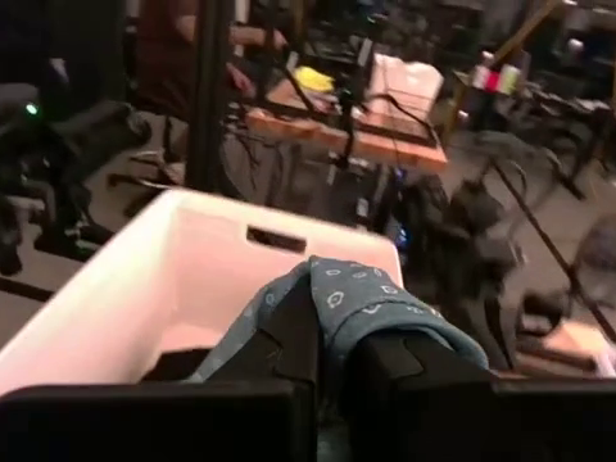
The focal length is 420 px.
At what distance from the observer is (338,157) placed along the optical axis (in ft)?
5.361

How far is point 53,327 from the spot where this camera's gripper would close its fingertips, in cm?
30.8

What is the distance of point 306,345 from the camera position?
6.9 cm

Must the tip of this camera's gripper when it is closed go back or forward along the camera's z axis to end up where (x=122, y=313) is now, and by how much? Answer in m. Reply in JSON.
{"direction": "forward", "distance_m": 0.332}

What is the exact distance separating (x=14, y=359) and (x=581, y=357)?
2.713 ft

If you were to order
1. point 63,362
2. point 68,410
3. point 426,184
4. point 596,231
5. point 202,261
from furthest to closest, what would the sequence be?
point 596,231, point 426,184, point 202,261, point 63,362, point 68,410

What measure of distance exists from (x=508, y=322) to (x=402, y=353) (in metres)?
0.454

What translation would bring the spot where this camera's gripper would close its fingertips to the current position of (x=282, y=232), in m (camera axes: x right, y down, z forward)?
(-0.040, -0.016, 0.430)

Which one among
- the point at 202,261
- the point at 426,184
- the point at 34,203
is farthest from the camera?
the point at 426,184

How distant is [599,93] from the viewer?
4.336 m

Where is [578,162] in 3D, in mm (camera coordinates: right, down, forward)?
(2939, -748, 4608)

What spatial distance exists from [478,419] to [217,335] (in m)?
0.593

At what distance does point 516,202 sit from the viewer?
3.820 m

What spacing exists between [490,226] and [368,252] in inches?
5.79

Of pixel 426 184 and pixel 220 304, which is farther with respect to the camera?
pixel 426 184

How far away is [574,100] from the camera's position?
438.1 cm

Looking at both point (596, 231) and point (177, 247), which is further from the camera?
point (596, 231)

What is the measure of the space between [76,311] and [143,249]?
0.118m

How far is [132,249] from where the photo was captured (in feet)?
1.431

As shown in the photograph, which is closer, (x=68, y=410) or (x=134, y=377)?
(x=68, y=410)

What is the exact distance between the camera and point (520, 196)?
3941 millimetres

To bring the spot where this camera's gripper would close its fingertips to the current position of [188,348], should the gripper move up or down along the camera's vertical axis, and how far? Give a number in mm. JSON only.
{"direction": "down", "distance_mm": 144}

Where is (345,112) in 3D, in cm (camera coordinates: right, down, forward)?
(15.7, -49.9, 175.8)

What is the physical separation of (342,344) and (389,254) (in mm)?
441

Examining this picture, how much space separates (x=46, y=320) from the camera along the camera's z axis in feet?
1.040

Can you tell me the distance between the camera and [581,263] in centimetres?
240.5

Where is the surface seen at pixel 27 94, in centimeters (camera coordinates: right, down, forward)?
(-37.2, -18.1, 53.5)
